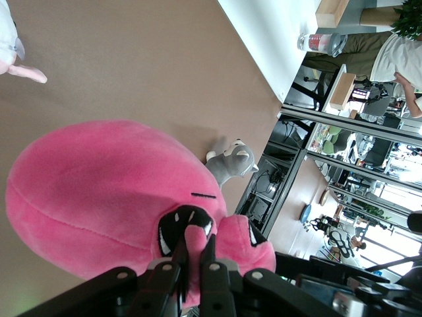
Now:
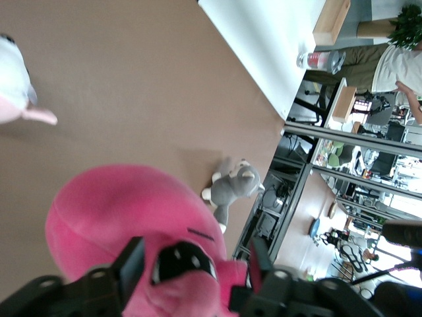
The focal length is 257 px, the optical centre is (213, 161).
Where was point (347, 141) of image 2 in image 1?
[344, 126]
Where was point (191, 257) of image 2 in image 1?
moved
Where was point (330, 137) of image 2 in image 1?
[326, 121]
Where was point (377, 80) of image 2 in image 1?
[376, 69]
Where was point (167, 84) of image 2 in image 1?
[164, 56]
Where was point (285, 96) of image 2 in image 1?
[284, 79]
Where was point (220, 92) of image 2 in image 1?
[218, 69]
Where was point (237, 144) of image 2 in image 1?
[232, 124]
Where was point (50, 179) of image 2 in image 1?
hidden
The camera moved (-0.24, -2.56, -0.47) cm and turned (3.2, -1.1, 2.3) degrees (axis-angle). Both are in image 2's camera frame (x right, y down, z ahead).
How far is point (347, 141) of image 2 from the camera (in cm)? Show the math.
Same point in image 1: (344, 126)
Lens distortion: small
Corrected for the turn = (344, 126) rotated by (-3.2, 1.1, -2.3) degrees = (348, 135)
Parallax in y = 135 - 141 = -6 px, too small to triangulate
Estimated depth: about 104.7 cm
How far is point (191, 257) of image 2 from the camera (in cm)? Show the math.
Same point in image 1: it moved, so can't triangulate
Estimated depth: about 17.7 cm
